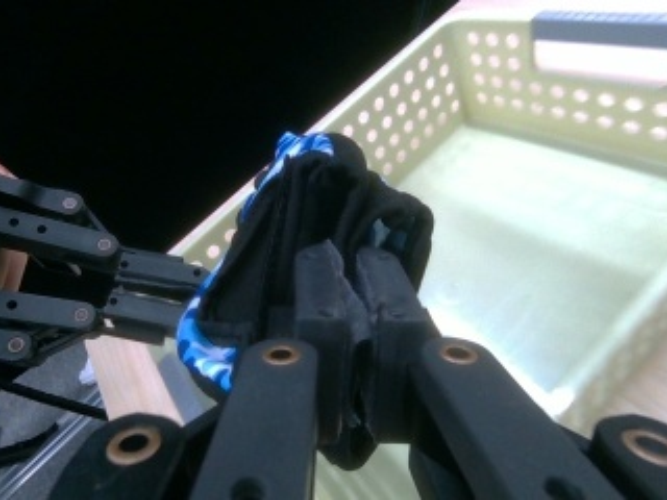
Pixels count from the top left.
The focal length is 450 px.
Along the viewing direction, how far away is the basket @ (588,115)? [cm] The distance between the camera and the basket @ (588,115) comes out to 29.1 cm.
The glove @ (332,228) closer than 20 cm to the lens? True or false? true
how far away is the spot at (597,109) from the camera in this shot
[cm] From the viewpoint of this photo, the spot at (597,109) is 28.4 cm away.
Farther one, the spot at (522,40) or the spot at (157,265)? Of the spot at (522,40) and the spot at (157,265), the one sitting further away is the spot at (522,40).
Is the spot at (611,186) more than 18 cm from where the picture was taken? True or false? true
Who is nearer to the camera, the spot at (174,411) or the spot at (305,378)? Comparing the spot at (174,411) with the spot at (305,378), the nearer to the camera is the spot at (305,378).
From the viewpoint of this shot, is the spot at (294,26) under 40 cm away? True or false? false
